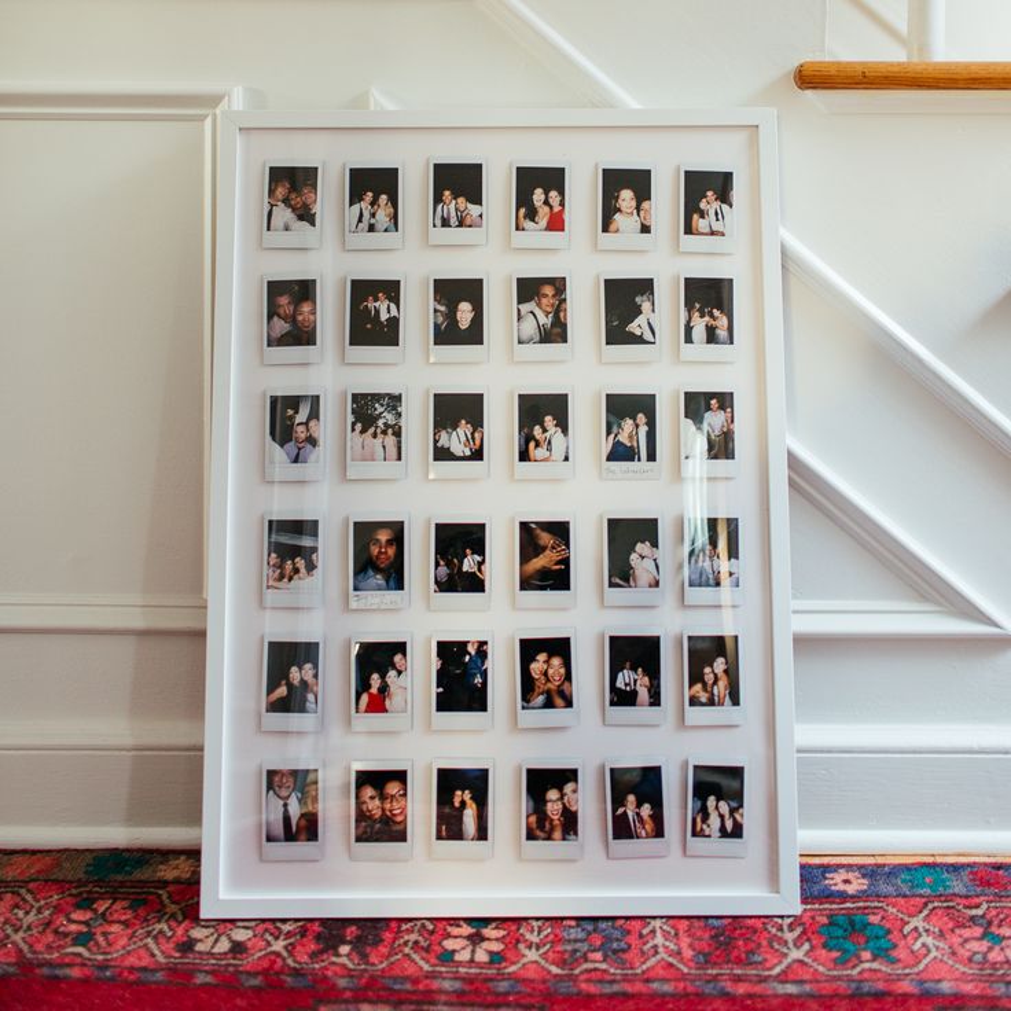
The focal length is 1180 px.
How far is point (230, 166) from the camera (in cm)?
105.6
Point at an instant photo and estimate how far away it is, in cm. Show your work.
Position in the image: (462, 808)
Opposite edges: (462, 859), (463, 758)
Apparent size = √((463 - 462)² + (859 - 758)²) = 101 px
Actual size ≈ 8.6 cm
Depth = focal length · actual size / apparent size = 1180 · 8.6 / 101 = 100.5 cm
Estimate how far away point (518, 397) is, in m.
1.039
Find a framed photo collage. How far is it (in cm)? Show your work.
Position in the image: (499, 517)
Opposite edges: (499, 116), (499, 912)
Apparent size = 912 - 116 = 796 px
Actual size ≈ 69.9 cm
Depth = focal length · actual size / apparent size = 1180 · 69.9 / 796 = 103.6 cm
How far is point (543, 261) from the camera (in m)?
1.053
